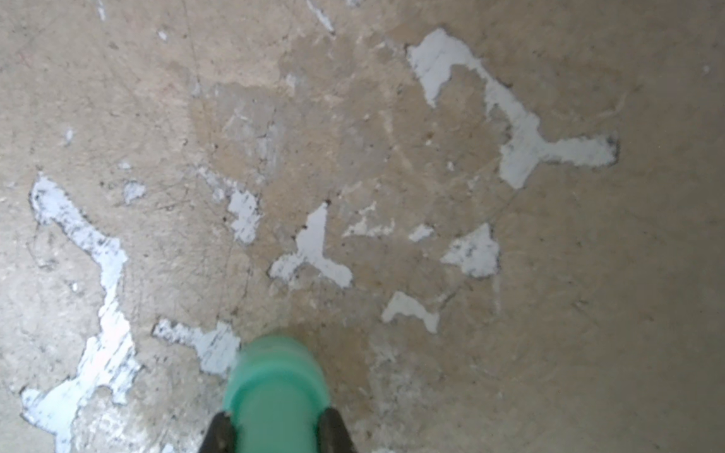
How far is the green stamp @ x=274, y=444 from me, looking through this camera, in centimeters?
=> 8.2 centimeters from the camera.
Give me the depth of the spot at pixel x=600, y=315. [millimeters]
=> Around 138 millimeters.
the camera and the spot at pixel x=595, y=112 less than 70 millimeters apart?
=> Nope.
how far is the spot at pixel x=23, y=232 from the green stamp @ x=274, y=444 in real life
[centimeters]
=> I get 8.0 centimeters.
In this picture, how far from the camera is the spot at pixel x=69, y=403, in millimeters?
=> It's roughly 103 millimeters from the lens.
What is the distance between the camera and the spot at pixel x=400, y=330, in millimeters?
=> That's 124 millimeters.
